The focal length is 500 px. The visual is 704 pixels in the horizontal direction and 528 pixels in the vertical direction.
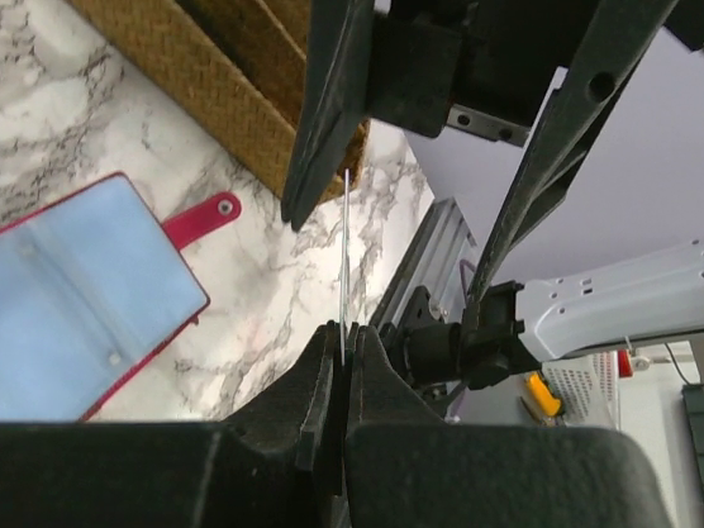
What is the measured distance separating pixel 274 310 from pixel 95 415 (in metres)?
0.160

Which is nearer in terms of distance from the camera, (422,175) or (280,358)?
(280,358)

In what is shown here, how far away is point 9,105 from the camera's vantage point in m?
0.277

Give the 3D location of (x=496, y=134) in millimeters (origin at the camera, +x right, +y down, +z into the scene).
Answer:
(66, -59, 225)

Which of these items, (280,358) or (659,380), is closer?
(280,358)

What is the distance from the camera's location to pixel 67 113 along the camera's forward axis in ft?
0.993

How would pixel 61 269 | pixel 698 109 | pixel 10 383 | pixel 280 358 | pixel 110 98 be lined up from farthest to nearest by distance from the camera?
pixel 698 109
pixel 280 358
pixel 110 98
pixel 61 269
pixel 10 383

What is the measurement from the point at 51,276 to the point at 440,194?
23.26 inches

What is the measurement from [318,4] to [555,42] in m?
0.087

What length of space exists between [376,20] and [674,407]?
2.991 m

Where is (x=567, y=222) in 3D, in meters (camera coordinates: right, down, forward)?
(0.320, -0.062, 0.722)

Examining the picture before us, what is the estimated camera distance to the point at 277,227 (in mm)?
433

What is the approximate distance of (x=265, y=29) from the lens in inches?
15.69

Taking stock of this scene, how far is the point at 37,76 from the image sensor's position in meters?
0.293

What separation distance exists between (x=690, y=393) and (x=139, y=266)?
2985mm

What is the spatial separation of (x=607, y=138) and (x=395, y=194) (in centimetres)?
28.7

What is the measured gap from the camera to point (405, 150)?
27.32 inches

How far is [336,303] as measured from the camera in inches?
18.76

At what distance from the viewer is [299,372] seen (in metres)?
0.103

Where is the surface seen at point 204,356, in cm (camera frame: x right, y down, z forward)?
(-10.0, 6.3, 34.0)

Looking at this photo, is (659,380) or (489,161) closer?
(489,161)

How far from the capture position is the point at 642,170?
2.113ft

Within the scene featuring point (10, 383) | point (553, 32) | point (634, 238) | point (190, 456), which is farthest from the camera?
point (634, 238)
